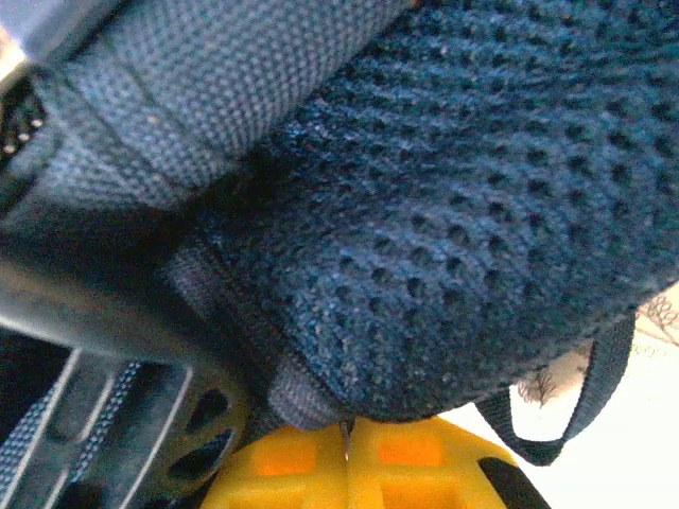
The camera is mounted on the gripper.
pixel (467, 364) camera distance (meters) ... 0.06
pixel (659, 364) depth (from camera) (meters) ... 0.12
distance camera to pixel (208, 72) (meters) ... 0.05
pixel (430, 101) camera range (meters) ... 0.06
